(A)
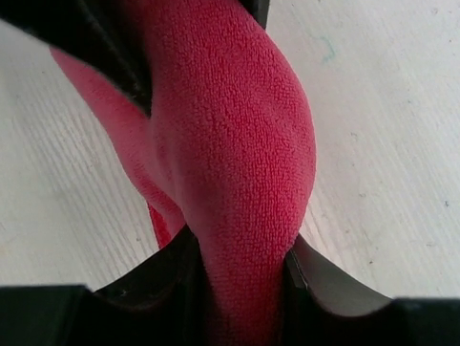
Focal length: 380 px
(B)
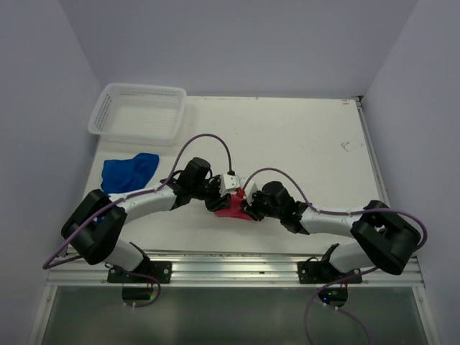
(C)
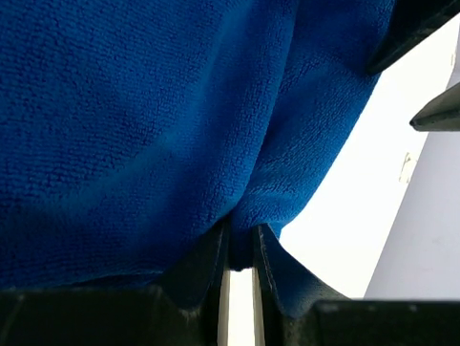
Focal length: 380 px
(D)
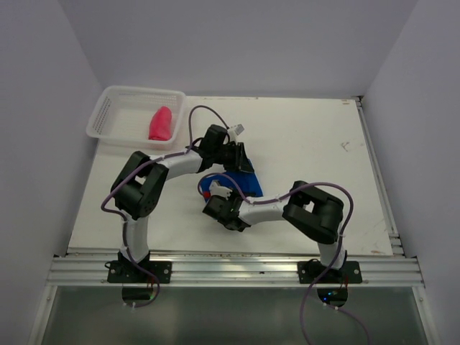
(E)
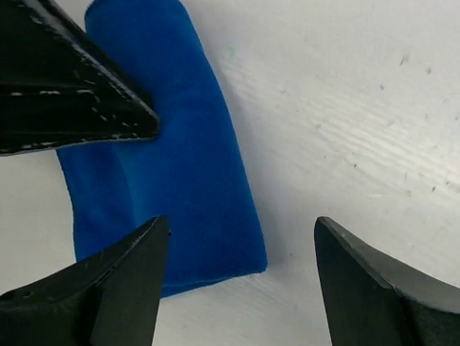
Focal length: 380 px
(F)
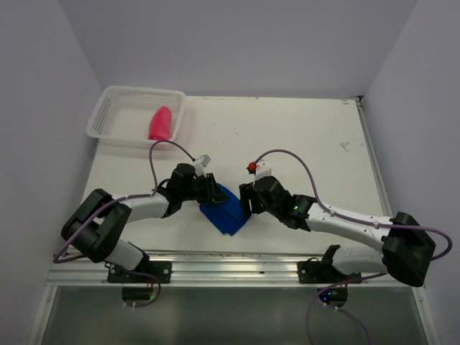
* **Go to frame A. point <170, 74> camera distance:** 10.8 centimetres.
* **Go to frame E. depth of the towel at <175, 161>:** 18.8 centimetres.
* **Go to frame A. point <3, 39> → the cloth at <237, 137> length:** 14.2 centimetres.
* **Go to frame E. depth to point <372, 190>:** 21.8 centimetres.
